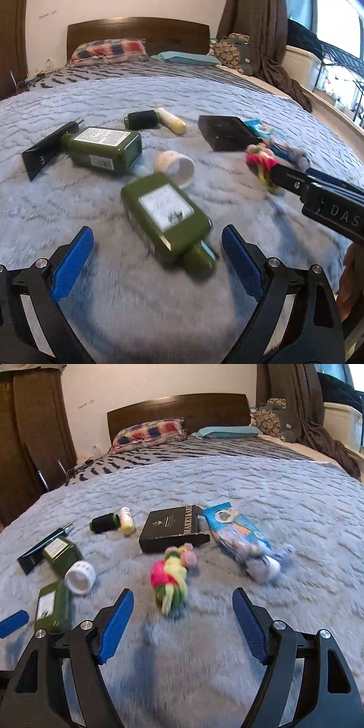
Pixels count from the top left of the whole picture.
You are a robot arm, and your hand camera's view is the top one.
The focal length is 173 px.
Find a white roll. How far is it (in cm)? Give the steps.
Pixel: (178, 168)
Opposite edges: (157, 155), (193, 178)
Size in pixels = √((193 - 157)² + (178 - 155)²) = 43 px
True size ≈ 3.9 cm
Distance from the camera = focal length · true size / size in pixels = 173 · 3.9 / 43 = 15.7 cm
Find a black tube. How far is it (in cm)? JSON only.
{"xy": [46, 151], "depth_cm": 16.8}
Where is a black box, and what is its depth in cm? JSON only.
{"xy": [228, 133], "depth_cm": 20.8}
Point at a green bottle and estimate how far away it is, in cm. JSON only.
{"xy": [167, 216], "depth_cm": 10.5}
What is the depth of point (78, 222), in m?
0.124
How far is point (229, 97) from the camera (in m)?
0.410
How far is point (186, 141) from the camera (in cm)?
22.2
